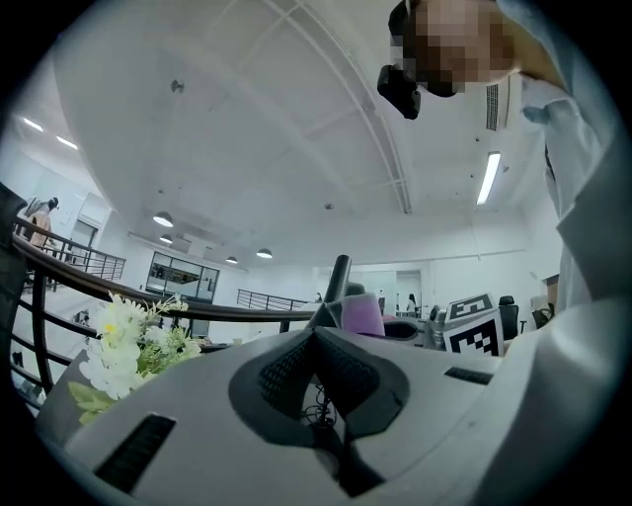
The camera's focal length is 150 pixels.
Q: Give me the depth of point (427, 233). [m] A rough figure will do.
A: 2.99m
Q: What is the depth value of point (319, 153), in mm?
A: 2404mm
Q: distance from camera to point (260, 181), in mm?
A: 3201mm
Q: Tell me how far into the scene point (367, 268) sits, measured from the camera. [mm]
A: 4989mm
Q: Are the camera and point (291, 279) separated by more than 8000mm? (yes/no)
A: no
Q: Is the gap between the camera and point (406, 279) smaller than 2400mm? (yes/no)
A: no
